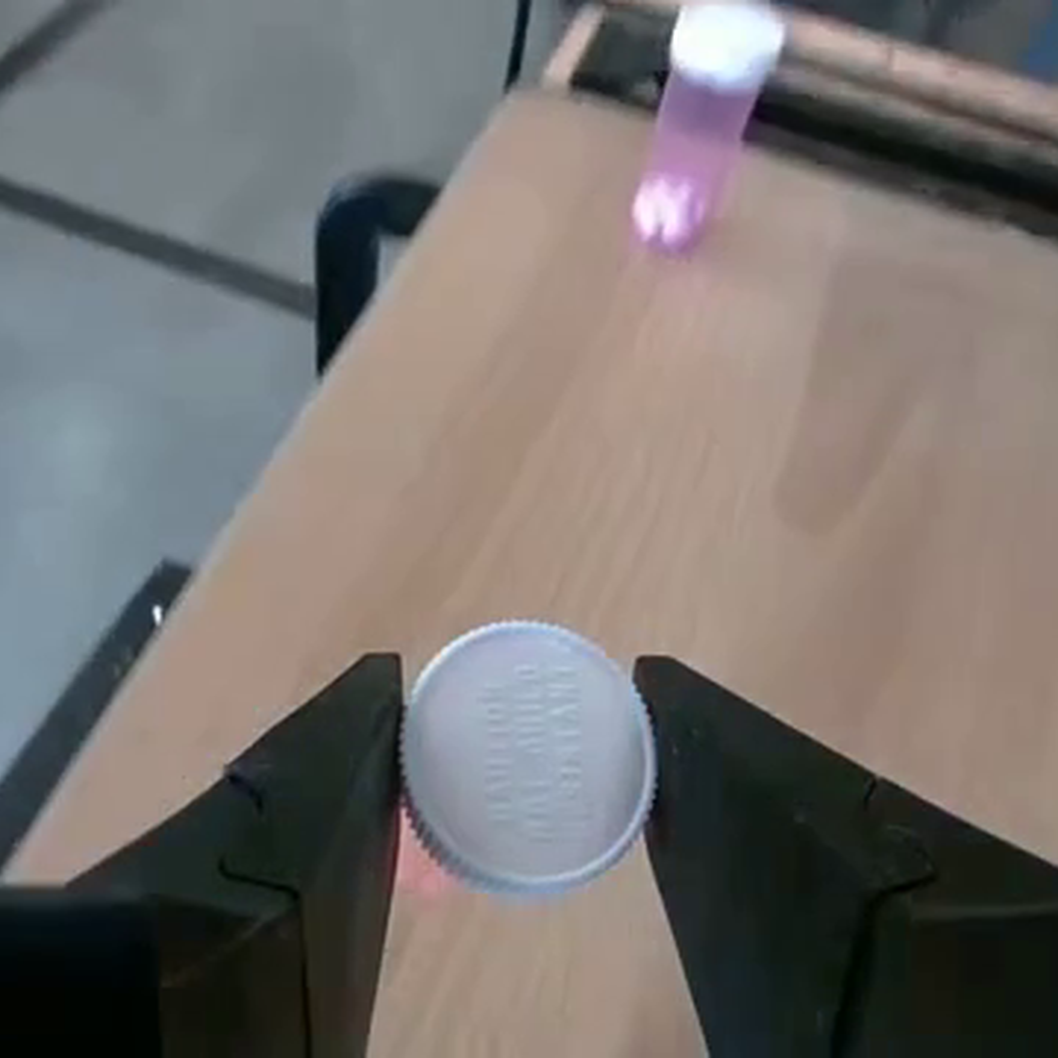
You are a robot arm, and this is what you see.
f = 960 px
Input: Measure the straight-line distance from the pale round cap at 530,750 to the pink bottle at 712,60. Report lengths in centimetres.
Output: approx 20.2 centimeters
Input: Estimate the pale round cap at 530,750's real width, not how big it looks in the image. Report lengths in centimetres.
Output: It measures about 2.4 centimeters.
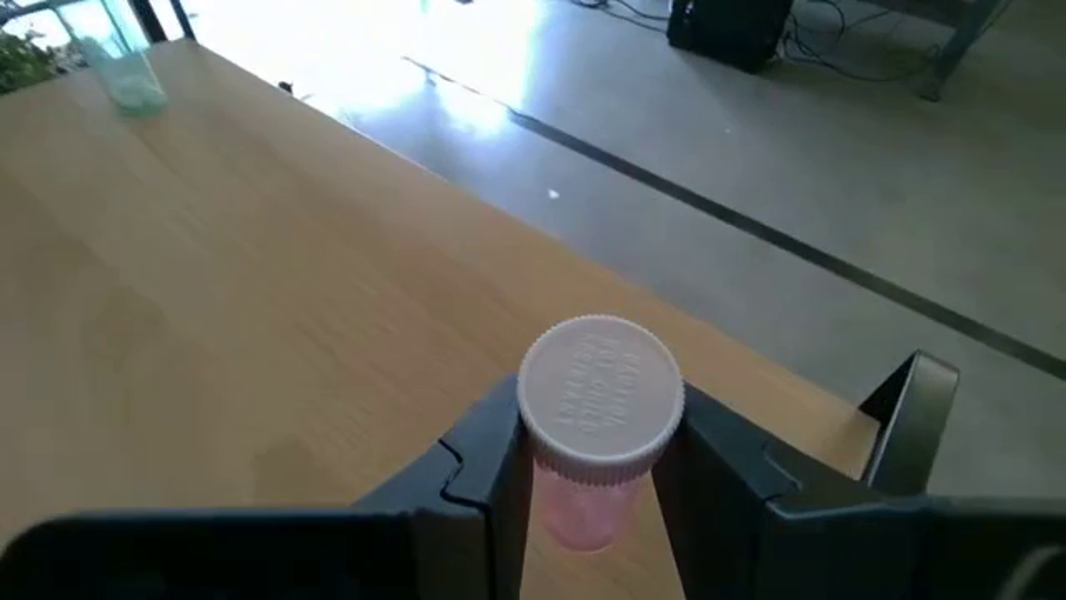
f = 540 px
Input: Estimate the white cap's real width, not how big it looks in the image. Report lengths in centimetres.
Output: It measures about 2.5 centimeters.
